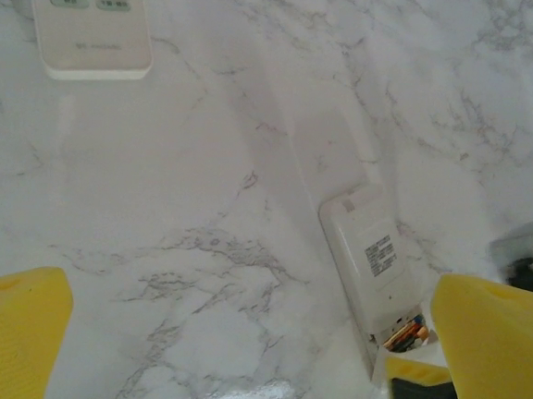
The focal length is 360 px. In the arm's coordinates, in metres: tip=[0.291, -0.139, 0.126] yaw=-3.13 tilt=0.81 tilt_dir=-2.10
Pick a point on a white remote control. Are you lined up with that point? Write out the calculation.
White remote control: pixel (90, 17)
Going straight down, the gripper lands at: (151, 260)
Error right in the picture: about -0.042 m
Error up in the picture: about 0.122 m
Picture right, in the arm's axes = (cos(yaw), sin(yaw)) = (cos(-3.13), sin(-3.13)) = (-1.000, -0.012)
Picture up, in the arm's axes = (-sin(yaw), cos(yaw)) = (0.012, -1.000)
Move = error right * picture right + error up * picture up = -0.042 * (-1.000, -0.012) + 0.122 * (0.012, -1.000) = (0.043, -0.121) m
Goal = tip + move = (0.291, -0.139) + (0.043, -0.121) = (0.334, -0.260) m
Length of the move = sqrt(0.043^2 + (-0.121)^2) = 0.128 m
Lined up (within 0.02 m)? 0.128 >= 0.02, so no
